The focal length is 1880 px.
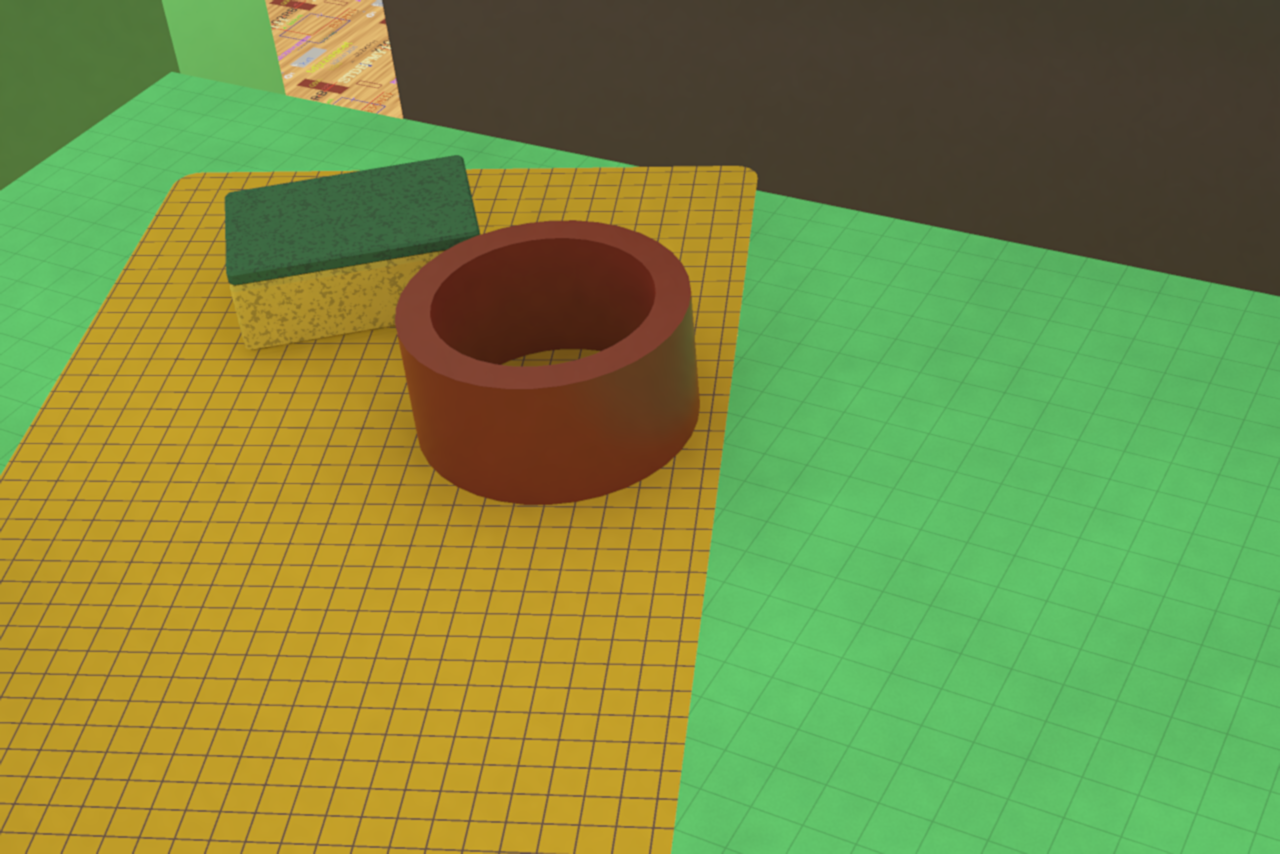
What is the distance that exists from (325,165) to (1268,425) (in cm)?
40.8

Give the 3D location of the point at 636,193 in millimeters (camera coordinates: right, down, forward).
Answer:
(-1, -96, 771)

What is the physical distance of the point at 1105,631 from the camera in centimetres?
55.3

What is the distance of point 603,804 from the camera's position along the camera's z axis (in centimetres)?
51.6

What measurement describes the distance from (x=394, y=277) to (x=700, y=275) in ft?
0.38

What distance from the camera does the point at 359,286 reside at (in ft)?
2.27

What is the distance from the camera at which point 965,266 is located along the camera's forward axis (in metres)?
0.71

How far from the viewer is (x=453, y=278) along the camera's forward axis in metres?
0.65

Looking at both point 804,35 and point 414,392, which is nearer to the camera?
point 414,392

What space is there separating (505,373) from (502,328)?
3.18 inches

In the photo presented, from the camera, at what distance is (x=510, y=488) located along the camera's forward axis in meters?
0.62

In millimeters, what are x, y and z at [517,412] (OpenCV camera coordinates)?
(-39, -5, 596)

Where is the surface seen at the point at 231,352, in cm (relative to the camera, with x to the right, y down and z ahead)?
(-15.3, -2.8, 70.4)

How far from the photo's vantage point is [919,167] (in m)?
0.94

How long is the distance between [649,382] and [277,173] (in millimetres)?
274

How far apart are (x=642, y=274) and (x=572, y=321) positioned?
45mm

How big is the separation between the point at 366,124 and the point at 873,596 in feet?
1.24

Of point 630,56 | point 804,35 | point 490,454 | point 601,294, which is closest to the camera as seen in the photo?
point 490,454

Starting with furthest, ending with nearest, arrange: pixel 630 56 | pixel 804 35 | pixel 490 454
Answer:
1. pixel 630 56
2. pixel 804 35
3. pixel 490 454

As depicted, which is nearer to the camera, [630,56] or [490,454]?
[490,454]

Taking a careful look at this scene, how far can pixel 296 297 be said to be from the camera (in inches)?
27.20

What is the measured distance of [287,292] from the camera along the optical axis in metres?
0.69
